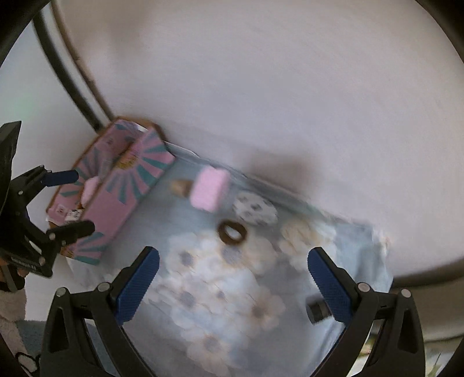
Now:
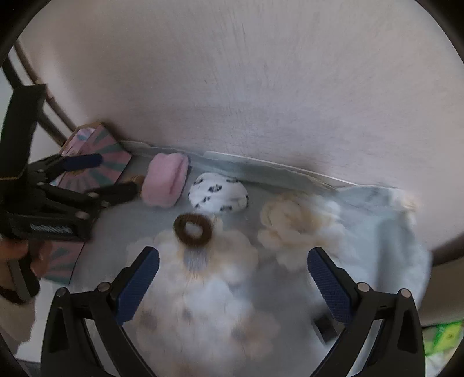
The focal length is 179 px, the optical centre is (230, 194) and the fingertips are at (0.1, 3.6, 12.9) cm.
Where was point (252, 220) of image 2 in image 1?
[276, 232]
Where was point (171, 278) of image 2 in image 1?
[210, 267]
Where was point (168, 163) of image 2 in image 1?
[217, 177]
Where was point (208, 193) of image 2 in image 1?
[249, 209]
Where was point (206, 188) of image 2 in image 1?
[248, 204]
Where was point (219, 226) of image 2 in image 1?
[251, 233]
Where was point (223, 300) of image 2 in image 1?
[249, 286]
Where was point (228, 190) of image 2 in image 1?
[264, 209]
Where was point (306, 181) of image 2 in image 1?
[317, 211]
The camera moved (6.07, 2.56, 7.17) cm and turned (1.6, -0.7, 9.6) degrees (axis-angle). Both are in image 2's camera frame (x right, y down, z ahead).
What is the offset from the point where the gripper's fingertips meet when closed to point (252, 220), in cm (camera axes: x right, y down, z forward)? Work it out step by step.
In image 1: (276, 232)
Lens distortion: too large to triangulate
Estimated depth ≈ 19.4 cm
Right of the camera = (x - centre x) × depth / focal length = (252 - 230) × 19.4 / 179 = 2.4 cm
Down from the camera = (y - centre y) × depth / focal length = (220 - 194) × 19.4 / 179 = 2.8 cm
From the fingertips = (right, down, depth) - fingertips = (2.4, 2.8, 19.4) - (0.1, 3.6, 12.9) = (2.3, -0.8, 6.5) cm
Between the fingers? no
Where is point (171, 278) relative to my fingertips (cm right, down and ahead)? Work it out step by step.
In image 1: (210, 267)
Lens distortion: too large to triangulate
Estimated depth ≈ 18.1 cm
Right of the camera ≈ -6.8 cm
Down from the camera ≈ 9.7 cm
From the fingertips = (right, down, depth) - fingertips = (-6.8, 9.7, 18.1) - (0.1, 3.6, 12.9) = (-6.9, 6.1, 5.2) cm
Between the fingers? no
